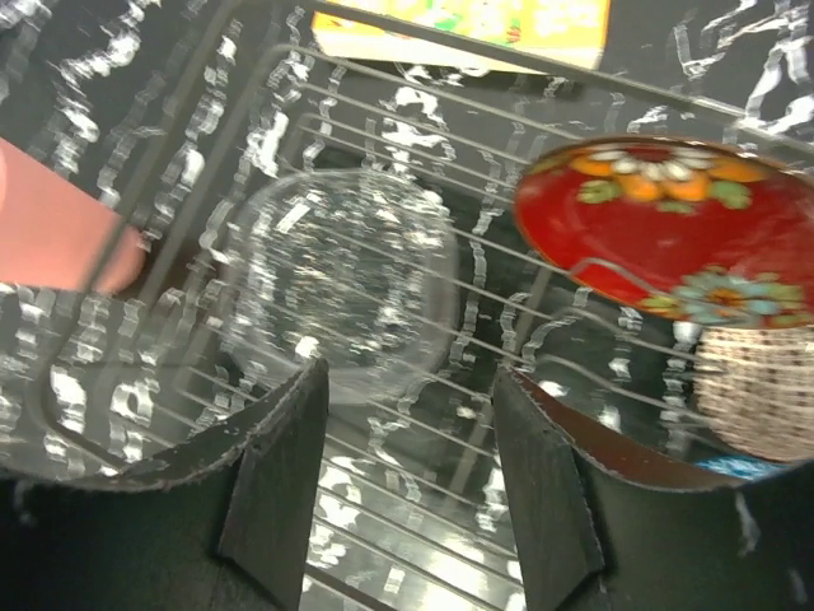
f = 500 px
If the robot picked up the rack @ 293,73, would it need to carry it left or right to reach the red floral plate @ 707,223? right
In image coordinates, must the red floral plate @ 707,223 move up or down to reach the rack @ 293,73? up
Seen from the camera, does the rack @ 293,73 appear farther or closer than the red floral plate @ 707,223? farther
